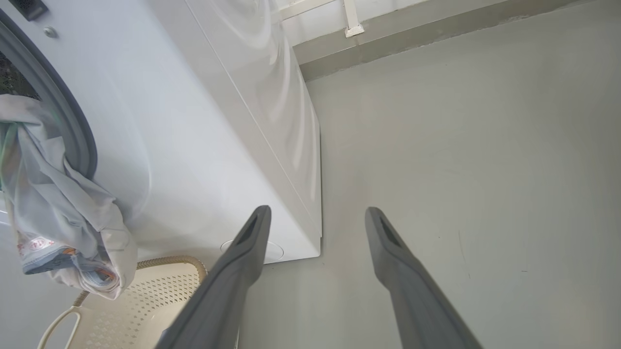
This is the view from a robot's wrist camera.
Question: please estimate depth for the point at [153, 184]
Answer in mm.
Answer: Around 252 millimetres.

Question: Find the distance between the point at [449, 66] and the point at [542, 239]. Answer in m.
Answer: Around 0.454 metres, point to point.

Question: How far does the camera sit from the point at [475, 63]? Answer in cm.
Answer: I'd estimate 56.3 centimetres.

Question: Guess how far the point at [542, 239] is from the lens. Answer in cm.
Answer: Close to 30.3 centimetres.

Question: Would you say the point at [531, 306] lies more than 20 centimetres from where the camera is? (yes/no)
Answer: yes

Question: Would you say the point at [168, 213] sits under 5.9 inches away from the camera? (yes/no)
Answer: no

